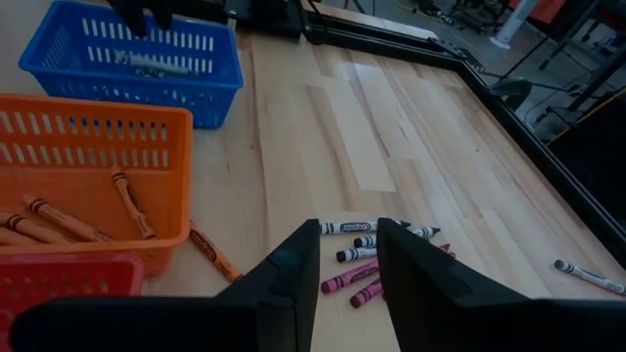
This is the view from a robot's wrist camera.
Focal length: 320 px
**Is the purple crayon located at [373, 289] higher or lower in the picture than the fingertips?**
lower

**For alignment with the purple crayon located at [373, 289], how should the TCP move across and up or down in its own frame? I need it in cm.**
3.1 to the right, 10.4 down

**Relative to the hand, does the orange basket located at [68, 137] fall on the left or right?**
left

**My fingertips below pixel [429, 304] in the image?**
no

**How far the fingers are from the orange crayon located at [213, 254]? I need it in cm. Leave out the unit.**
14.0

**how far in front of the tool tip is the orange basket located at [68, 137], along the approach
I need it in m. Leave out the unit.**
0.119

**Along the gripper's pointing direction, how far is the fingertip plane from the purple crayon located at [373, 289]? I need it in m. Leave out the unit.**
0.094

